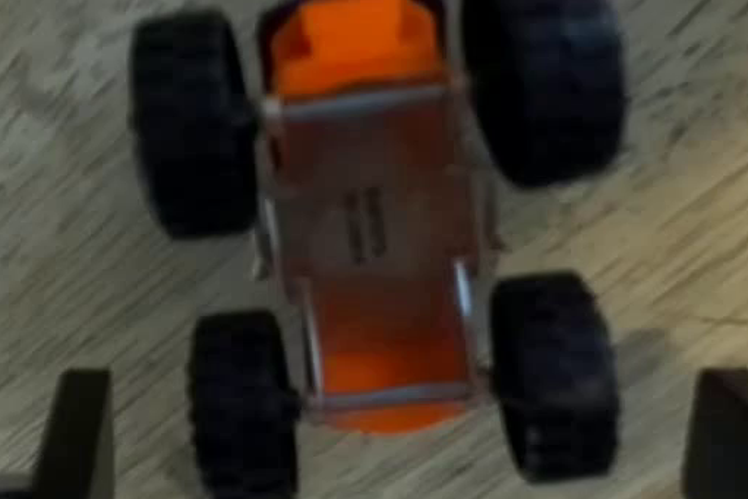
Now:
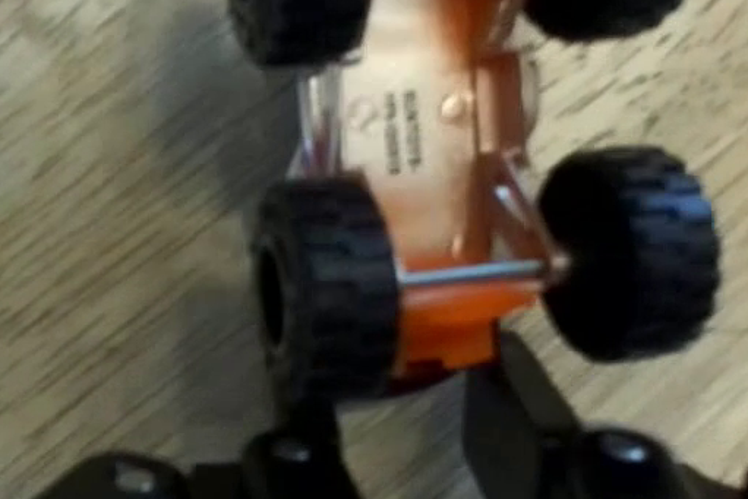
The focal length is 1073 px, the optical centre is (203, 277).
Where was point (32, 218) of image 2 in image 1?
[66, 265]
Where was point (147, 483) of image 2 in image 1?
on the gripper
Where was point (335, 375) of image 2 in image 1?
moved
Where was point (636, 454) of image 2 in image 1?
on the gripper
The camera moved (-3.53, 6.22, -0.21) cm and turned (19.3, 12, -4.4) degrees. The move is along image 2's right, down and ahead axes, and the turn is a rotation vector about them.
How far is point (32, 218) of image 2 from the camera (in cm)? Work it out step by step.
In image 1: (66, 265)
Lens distortion: small
With the camera's turn undone = (66, 265) rotated by (-19.3, -12, 4.4) degrees = (-202, 628)
Shift in y = 628 - 218 = 410 px
Pixels from centre = 628 - 277 = 351 px
Depth = (focal length * move down - pixels from centre * move ahead) / shift = (1073 * 6.22 - 351 * (-0.21)) / 410 = (6674.06 - (-73.71)) / 410 = 6747.77 / 410 = 16.5 cm
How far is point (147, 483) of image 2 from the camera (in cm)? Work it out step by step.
In image 1: it moves with the camera, so can't triangulate
Depth by eye ~ 12.0 cm
